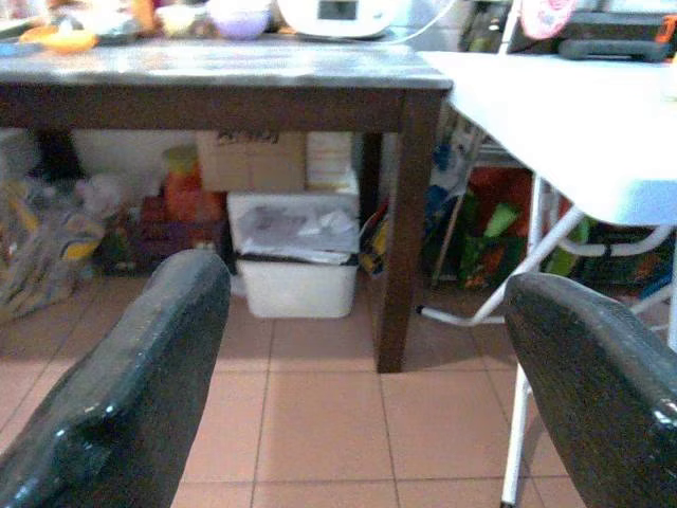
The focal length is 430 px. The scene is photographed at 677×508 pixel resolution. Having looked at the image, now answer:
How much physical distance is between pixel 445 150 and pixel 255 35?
54.5 centimetres

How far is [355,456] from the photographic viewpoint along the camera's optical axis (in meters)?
0.889

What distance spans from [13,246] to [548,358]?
1390mm

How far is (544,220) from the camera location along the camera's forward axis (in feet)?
2.742

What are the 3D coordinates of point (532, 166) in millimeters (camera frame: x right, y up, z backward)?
(195, 87, -446)

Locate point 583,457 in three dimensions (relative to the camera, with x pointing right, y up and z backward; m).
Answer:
(0.041, -0.036, -0.074)

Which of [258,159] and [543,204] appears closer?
[543,204]

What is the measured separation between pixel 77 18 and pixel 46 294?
746 mm

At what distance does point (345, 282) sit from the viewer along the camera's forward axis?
3.664 feet

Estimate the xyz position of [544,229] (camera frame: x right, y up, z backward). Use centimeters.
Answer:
(38.9, 4.2, -83.8)

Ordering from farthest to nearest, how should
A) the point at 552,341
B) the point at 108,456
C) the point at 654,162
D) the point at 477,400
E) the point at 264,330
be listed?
1. the point at 264,330
2. the point at 477,400
3. the point at 654,162
4. the point at 552,341
5. the point at 108,456

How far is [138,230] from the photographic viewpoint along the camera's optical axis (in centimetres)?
127.2

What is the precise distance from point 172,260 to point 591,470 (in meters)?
0.087

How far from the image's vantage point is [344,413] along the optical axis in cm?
96.7

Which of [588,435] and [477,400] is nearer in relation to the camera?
[588,435]

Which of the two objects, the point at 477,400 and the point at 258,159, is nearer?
the point at 477,400

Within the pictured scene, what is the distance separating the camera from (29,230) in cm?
108.6

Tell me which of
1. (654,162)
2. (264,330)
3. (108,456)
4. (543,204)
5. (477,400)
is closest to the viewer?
(108,456)

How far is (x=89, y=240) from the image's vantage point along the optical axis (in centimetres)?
118.0

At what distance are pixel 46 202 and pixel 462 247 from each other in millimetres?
1149

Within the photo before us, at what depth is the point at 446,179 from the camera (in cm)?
105.6

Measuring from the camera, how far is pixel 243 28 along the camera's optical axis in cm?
94.3

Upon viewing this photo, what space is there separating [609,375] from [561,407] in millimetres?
17
